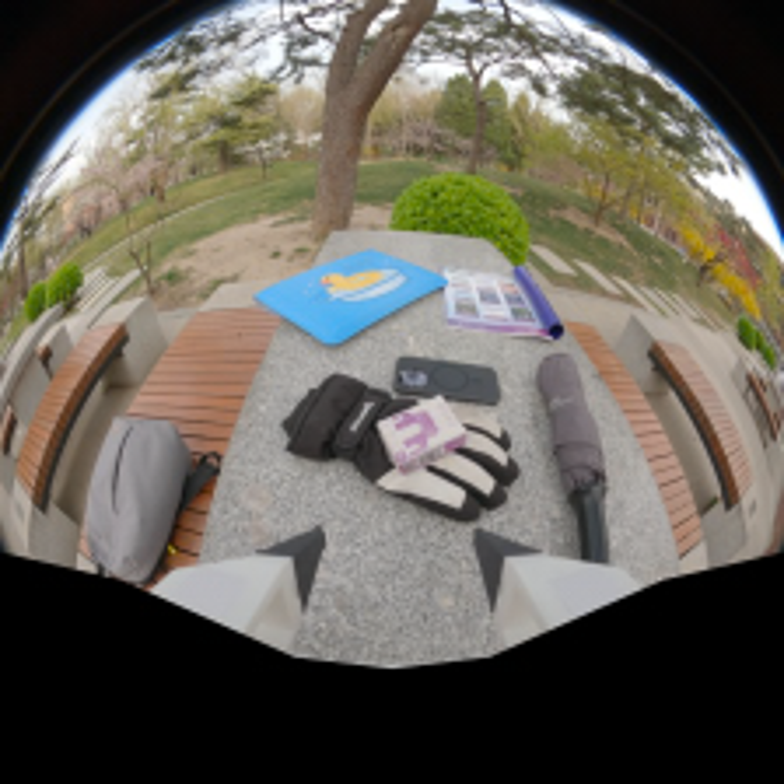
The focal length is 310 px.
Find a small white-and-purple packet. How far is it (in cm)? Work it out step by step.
Position in the image: (418, 432)
Endpoints: (389, 450), (454, 417)
Apparent size = √((454 − 389)² + (450 − 417)²) = 73 px
Actual size ≈ 7.3 cm
Depth = focal length × actual size / apparent size = 310 × 7.3 / 73 = 31.0 cm
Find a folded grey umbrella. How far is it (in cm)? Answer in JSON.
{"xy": [572, 442], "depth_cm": 29.9}
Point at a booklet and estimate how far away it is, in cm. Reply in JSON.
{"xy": [495, 302], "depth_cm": 60.0}
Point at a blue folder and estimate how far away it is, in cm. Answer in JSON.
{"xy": [351, 292], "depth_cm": 55.0}
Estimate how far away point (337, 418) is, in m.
0.32
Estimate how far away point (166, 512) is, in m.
0.49
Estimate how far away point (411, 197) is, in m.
1.66
